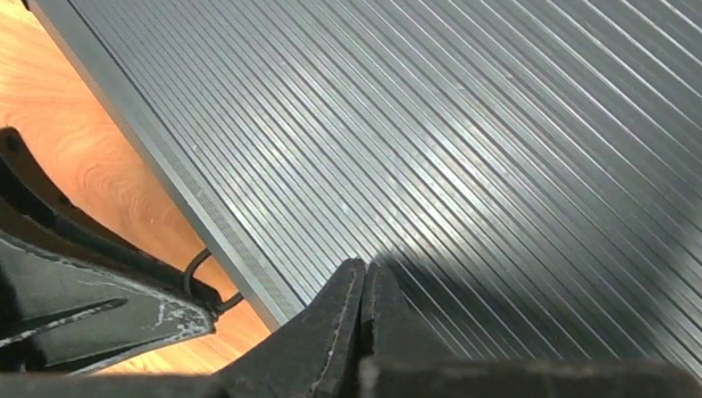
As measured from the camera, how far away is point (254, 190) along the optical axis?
16.9 cm

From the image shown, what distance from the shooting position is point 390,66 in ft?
0.484

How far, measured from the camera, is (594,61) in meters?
0.122

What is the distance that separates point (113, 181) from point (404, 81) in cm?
25.4

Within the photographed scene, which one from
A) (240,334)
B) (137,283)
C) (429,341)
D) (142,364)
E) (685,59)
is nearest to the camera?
(429,341)

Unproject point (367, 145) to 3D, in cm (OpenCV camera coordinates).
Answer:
(0.5, -1.4, 15.1)

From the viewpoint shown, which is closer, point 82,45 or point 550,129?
point 550,129

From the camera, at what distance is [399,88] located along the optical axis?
0.146m

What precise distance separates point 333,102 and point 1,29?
13.59 inches

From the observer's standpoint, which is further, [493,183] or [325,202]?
[325,202]

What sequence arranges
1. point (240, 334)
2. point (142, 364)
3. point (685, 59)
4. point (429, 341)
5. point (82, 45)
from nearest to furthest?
point (429, 341) → point (685, 59) → point (82, 45) → point (240, 334) → point (142, 364)

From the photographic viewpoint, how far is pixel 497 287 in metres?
0.134

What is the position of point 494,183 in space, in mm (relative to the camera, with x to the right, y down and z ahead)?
(35, -4, 134)

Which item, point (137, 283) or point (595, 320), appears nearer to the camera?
point (595, 320)

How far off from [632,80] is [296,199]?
0.092 m

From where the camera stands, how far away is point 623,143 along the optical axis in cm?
12.0

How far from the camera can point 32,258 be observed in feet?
0.737

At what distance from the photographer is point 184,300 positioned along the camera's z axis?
9.34 inches

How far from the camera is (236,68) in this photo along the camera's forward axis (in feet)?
0.564

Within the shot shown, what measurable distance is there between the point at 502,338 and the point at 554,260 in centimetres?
2.3

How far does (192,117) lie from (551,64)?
0.358 feet

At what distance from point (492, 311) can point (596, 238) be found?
0.030 metres

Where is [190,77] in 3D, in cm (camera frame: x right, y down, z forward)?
(-5.0, -3.8, 18.0)
